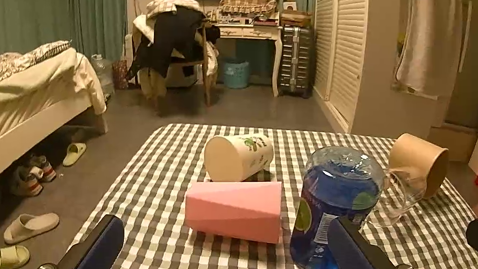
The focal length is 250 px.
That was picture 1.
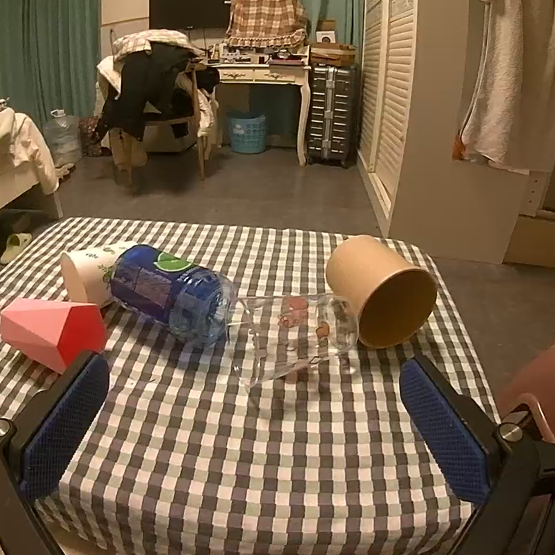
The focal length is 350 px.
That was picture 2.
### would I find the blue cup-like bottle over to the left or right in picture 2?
left

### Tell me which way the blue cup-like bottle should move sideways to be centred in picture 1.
left

